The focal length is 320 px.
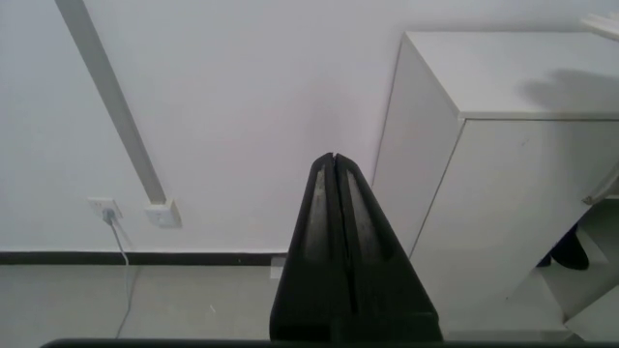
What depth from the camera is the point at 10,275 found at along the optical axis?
1.073 meters

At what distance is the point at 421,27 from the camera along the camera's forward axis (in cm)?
62.0

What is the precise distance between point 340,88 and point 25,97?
2.306 ft

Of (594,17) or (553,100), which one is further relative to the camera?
(594,17)

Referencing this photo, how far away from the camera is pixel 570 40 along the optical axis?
604 millimetres

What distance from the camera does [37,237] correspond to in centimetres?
100.9

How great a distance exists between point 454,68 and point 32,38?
0.786 metres

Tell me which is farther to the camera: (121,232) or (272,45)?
(121,232)

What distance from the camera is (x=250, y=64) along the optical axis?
2.160 feet

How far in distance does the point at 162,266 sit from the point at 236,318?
33.5 centimetres

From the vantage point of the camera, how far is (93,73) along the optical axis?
0.635 meters

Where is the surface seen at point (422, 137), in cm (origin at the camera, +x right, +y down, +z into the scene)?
(19.1, -6.8, 52.0)

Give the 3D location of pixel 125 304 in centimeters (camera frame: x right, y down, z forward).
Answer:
(-60.7, 41.8, 102.8)

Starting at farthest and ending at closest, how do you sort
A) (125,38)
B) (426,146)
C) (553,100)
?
(125,38) → (426,146) → (553,100)

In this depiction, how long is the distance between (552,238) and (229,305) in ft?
2.995

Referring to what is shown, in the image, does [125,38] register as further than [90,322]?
No

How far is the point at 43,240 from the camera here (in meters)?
1.017

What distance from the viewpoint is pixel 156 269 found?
1.108 meters

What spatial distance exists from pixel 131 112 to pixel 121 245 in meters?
0.543

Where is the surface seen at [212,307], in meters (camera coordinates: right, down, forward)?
(-0.317, 0.431, 1.033)

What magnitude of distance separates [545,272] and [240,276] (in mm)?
984

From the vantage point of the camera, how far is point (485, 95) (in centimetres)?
41.5

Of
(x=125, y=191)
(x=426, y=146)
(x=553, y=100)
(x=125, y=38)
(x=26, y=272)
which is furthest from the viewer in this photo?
(x=26, y=272)
